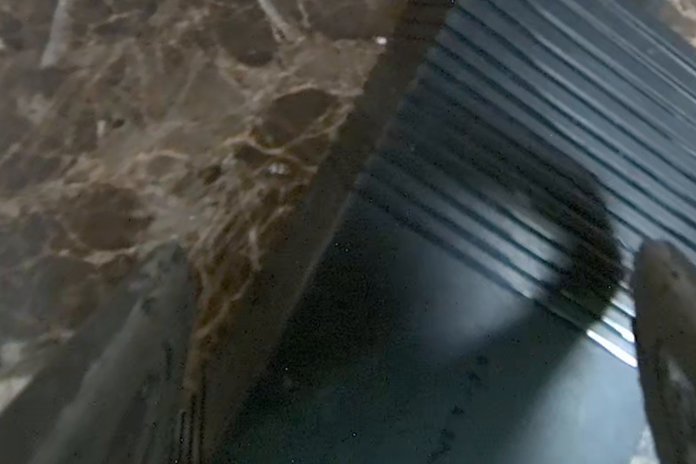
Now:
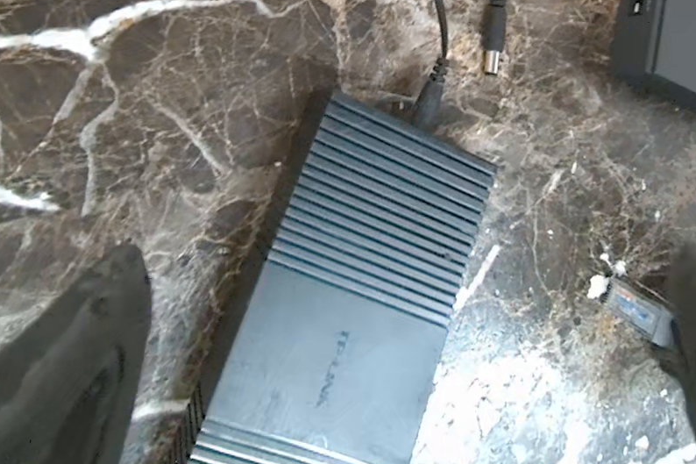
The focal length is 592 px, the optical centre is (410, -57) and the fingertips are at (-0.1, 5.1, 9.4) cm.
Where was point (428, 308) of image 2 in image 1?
[625, 337]
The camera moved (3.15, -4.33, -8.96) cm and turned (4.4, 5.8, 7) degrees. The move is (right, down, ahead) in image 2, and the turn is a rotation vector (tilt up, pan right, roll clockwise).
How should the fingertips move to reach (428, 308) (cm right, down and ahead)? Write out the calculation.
Same point in image 1: (625, 337)
Lens distortion: small
With the camera's turn undone = (625, 337) rotated by (-4.4, -5.8, -7) degrees = (618, 363)
Shift in x = 618 − 428 = 190 px
Pixels from centre = 618 − 410 = 208 px
Depth = (focal length × move right − pixels from centre × move ahead) ÷ shift = (592 × 3.15 − 208 × (-8.96)) ÷ 190 = (1864.8 − (-1863.68)) ÷ 190 = 3728.48 ÷ 190 = 19.6 cm
Right of the camera ≈ 0.6 cm
Down from the camera ≈ 11.3 cm
From the fingertips = (right, down, depth) − fingertips = (0.6, 11.3, 19.6) − (-0.1, 5.1, 9.4) = (0.7, 6.2, 10.2) cm
Between the fingers? no
